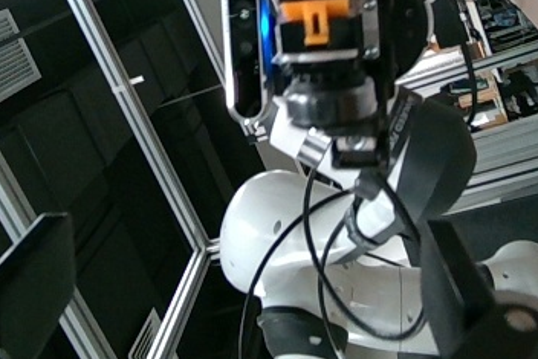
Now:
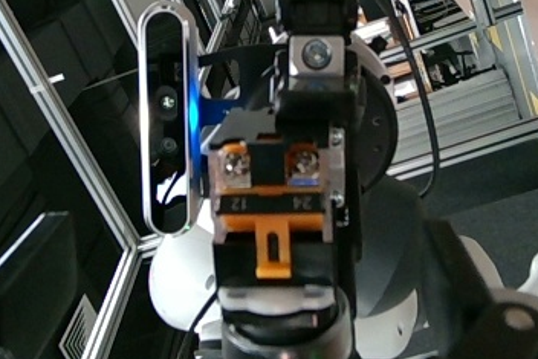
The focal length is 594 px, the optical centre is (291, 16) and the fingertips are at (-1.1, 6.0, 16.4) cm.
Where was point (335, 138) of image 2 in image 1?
[369, 5]
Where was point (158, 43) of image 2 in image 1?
out of view
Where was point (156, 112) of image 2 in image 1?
[236, 22]
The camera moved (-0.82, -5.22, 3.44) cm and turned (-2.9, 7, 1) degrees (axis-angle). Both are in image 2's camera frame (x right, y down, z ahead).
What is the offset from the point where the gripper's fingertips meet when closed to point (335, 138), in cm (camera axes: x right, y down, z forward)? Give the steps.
In image 1: (369, 5)
Lens distortion: small
Corrected for the turn = (369, 5) rotated by (2.9, -7, -1) degrees = (296, -26)
Shift in y = -26 − 138 = -164 px
Pixels from centre = -26 − 16 = -42 px
Depth = (focal length × move down − pixels from centre × move ahead) / shift = (594 × (-5.22) − (-42) × 3.44) / (-164) = (-3100.68 − (-144.48)) / (-164) = -2956.2 / (-164) = 18.0 cm
Right of the camera = (x − centre x) × depth / focal length = (335 − 291) × 18.0 / 594 = 1.3 cm
Down from the camera = (y − centre y) × depth / focal length = (138 − 16) × 18.0 / 594 = 3.7 cm
Offset = (right, down, depth) − fingertips = (1.3, 3.7, 18.0) − (-1.1, 6.0, 16.4) = (2.4, -2.3, 1.6) cm
Between the fingers? no
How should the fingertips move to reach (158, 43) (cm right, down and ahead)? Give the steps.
In image 1: out of view, so can't triangulate
Depth by eye ≈ 28.4 cm
Right of the camera = (x − centre x) × depth / focal length = (158 − 291) × 28.4 / 594 = -6.4 cm
Down from the camera = (y − centre y) × depth / focal length = (43 − 16) × 28.4 / 594 = 1.3 cm
Offset = (right, down, depth) − fingertips = (-6.4, 1.3, 28.4) − (-1.1, 6.0, 16.4) = (-5.3, -4.7, 12.0) cm
Between the fingers? no
